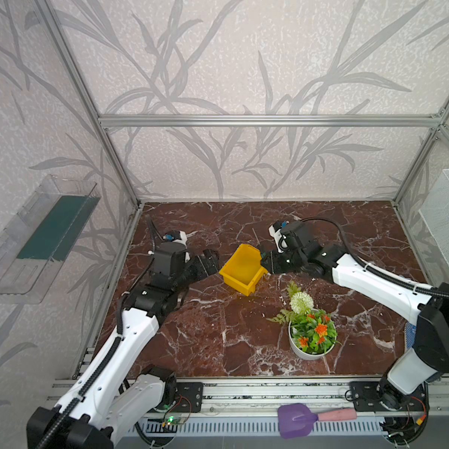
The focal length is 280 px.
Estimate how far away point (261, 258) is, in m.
0.837
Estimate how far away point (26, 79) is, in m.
0.688
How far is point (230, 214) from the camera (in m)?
1.192
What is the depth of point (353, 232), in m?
1.128
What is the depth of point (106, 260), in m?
1.051
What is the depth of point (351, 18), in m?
0.761
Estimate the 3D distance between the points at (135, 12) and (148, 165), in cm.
52.0
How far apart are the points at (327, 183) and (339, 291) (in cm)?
49.1
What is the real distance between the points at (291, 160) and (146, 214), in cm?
65.7
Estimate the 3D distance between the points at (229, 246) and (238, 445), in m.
0.619
